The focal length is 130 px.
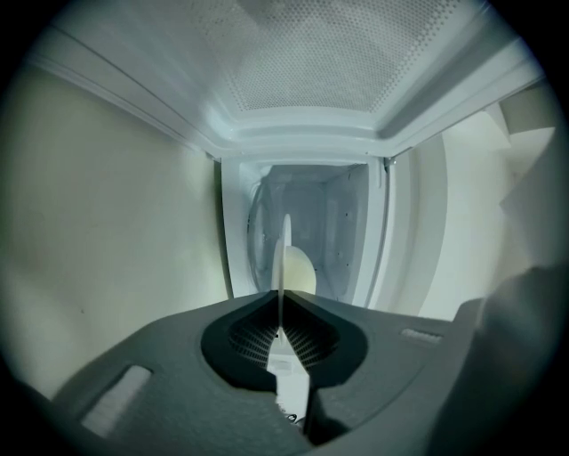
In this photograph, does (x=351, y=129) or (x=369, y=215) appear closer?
(x=351, y=129)

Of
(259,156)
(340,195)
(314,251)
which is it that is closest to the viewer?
(259,156)

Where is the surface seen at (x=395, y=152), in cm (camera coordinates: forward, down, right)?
(12.1, -8.7, 13.6)

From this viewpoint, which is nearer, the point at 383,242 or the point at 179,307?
the point at 179,307

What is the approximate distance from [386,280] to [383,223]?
596 millimetres

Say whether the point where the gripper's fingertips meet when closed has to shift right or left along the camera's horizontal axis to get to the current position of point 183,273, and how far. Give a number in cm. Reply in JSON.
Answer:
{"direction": "left", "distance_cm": 11.6}

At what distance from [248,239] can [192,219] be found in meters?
0.088

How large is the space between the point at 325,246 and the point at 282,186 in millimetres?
238

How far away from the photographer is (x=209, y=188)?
0.172 meters

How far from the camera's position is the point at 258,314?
0.076 metres

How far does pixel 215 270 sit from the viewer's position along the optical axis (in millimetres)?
191

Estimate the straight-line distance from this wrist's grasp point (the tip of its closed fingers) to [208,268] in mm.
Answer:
128

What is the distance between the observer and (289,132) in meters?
0.114

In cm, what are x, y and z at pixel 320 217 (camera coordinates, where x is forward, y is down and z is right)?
(43.0, -2.5, 12.5)

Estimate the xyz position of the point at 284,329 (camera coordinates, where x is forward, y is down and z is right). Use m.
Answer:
(0.099, 0.091, 0.002)

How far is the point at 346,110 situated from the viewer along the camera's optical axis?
0.277 feet

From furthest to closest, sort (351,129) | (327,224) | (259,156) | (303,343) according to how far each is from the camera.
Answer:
(327,224), (259,156), (351,129), (303,343)

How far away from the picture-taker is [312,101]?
0.263ft

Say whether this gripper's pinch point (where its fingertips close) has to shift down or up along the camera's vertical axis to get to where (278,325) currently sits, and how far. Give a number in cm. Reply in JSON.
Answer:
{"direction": "down", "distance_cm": 3.3}

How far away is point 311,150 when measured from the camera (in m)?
0.147

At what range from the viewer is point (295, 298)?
0.090m

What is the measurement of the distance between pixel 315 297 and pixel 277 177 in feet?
1.119

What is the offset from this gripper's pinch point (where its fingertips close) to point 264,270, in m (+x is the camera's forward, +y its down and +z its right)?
(0.209, 0.057, -0.052)

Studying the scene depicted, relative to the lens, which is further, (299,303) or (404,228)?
(404,228)

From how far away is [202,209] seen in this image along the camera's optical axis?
0.159 metres

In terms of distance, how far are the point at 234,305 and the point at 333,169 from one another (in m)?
0.308

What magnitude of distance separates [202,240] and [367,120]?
22.5cm
